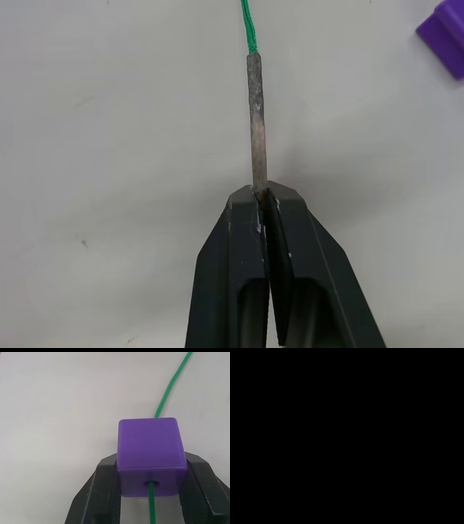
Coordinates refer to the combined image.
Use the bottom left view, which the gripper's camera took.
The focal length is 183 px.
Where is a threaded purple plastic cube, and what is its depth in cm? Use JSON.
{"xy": [151, 454], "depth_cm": 7.7}
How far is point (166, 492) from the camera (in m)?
0.090
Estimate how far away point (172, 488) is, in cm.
8.7
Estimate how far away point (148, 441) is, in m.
0.081
